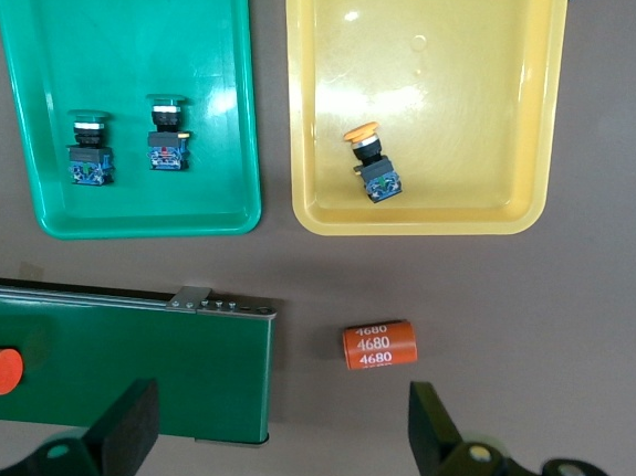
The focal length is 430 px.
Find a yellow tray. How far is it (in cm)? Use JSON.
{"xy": [441, 55], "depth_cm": 43.8}
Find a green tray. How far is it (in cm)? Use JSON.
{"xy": [97, 39], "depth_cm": 44.8}
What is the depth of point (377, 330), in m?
0.486
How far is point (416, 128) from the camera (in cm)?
45.7
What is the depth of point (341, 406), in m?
0.535
